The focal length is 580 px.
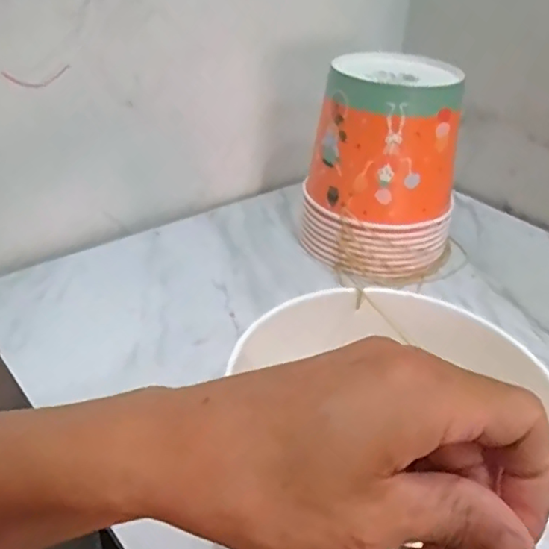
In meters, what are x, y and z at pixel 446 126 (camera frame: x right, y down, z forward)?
(0.161, -0.138, 0.538)

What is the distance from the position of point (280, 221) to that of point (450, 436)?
520mm

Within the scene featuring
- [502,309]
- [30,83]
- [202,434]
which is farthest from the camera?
[502,309]

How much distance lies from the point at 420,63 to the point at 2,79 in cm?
39.1

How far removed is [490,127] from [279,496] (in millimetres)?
669

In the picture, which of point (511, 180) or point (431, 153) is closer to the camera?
point (431, 153)

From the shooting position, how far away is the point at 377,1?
0.727 metres

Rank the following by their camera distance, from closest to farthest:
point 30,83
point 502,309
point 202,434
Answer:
point 202,434
point 30,83
point 502,309

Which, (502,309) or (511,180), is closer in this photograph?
(502,309)

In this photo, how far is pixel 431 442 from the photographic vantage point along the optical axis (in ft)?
0.576

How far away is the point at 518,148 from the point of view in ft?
2.316

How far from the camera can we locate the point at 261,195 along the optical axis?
2.413 ft

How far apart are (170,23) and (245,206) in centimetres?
22.5

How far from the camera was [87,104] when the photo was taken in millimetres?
560

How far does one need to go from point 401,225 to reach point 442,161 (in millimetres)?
72

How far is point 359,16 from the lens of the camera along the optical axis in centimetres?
72.3

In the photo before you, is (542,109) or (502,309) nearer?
(502,309)

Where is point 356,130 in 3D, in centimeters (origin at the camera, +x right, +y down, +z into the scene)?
(7.7, -13.5, 54.2)

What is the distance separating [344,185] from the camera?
0.562m

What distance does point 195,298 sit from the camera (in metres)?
0.555

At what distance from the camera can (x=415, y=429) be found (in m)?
0.174

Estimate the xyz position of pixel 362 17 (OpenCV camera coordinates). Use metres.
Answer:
(0.110, -0.324, 0.725)

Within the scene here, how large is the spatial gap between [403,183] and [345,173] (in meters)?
0.056
